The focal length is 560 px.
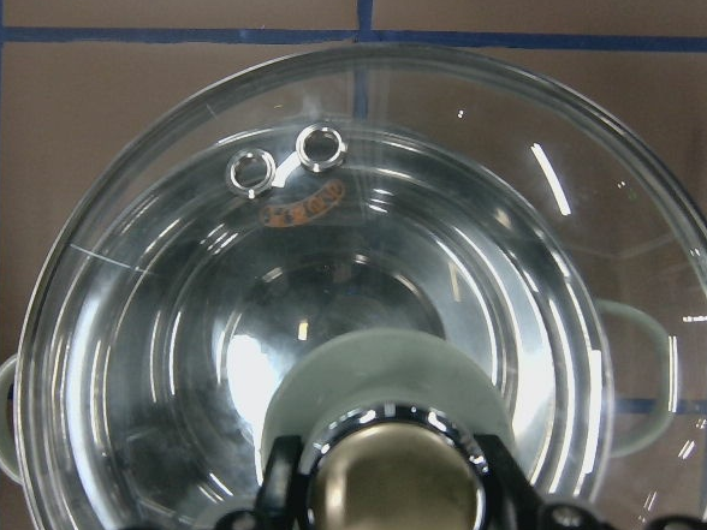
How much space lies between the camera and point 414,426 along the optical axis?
5.08 inches

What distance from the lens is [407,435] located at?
0.127 metres

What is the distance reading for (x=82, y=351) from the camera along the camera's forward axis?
19.4cm

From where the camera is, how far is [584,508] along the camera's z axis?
0.376 feet

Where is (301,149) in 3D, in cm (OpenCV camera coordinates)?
(-1.9, -4.3, 20.8)

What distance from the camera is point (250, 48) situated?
0.362 meters

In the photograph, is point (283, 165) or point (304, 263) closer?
point (283, 165)

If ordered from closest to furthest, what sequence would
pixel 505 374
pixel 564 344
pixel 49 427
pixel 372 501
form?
pixel 372 501
pixel 49 427
pixel 564 344
pixel 505 374

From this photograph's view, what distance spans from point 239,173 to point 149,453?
0.373 feet

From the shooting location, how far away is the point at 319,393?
15.1 centimetres

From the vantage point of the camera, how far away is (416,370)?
0.496 feet

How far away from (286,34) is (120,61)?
11.0cm

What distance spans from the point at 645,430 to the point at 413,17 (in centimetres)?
27.5

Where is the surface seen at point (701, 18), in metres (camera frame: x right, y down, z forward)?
(0.225, -0.159, 0.362)

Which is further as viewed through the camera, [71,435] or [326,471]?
[71,435]

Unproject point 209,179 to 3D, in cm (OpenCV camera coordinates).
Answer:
(-5.2, -3.1, 20.3)

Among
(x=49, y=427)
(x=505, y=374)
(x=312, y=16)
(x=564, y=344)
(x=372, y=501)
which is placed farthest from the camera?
(x=312, y=16)

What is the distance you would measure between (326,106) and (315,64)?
0.016 m

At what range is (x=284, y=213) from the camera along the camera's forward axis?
0.225m

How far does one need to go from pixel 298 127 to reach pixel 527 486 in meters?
0.139

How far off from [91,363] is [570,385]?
186 millimetres

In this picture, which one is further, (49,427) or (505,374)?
(505,374)

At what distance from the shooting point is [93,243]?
18.7 cm
